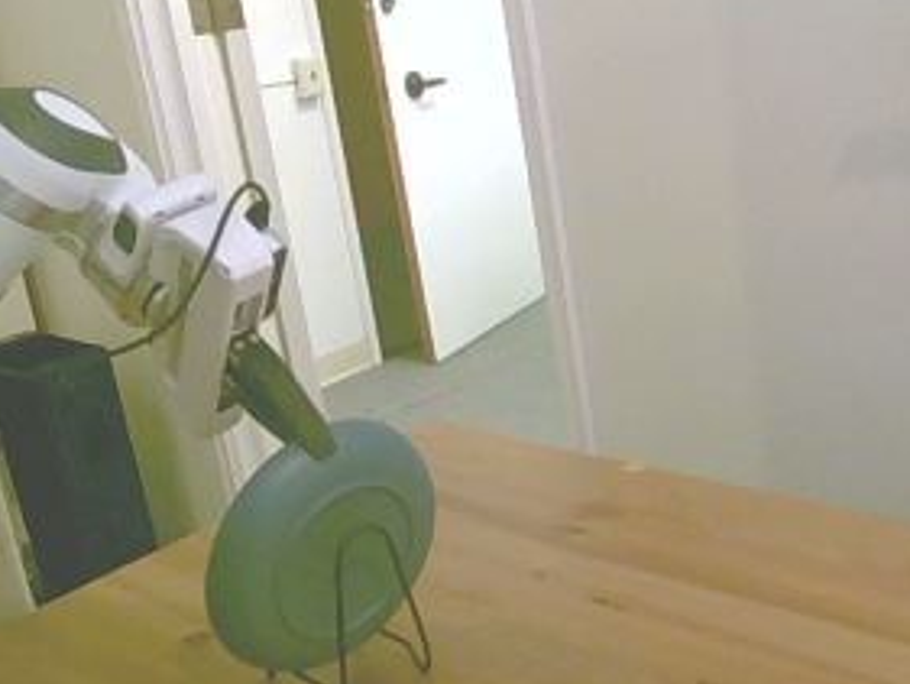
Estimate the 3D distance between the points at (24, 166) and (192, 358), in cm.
17.4
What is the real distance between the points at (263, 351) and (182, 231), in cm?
10.3
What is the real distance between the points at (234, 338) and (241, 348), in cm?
0.9
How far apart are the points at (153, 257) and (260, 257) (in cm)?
8.3
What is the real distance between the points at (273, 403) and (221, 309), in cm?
7.3
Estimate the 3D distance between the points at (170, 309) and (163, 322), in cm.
1.8
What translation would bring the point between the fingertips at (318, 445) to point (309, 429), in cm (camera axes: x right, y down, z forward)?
-0.5, -1.2, -0.5
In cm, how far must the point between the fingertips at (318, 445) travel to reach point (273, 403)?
4.2
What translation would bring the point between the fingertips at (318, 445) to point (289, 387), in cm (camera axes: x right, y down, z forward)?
-2.1, -4.0, 0.5
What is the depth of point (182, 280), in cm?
87.5
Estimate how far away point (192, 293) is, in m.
0.867
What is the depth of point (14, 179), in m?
0.822
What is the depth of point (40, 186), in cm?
83.1
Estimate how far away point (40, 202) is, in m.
0.838
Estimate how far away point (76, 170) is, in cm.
84.4
